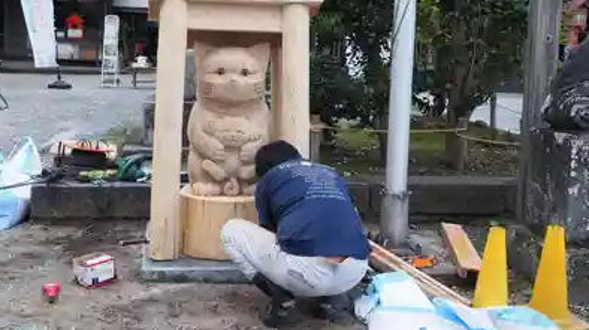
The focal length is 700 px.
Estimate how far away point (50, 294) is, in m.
4.150
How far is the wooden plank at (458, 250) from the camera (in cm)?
487.9
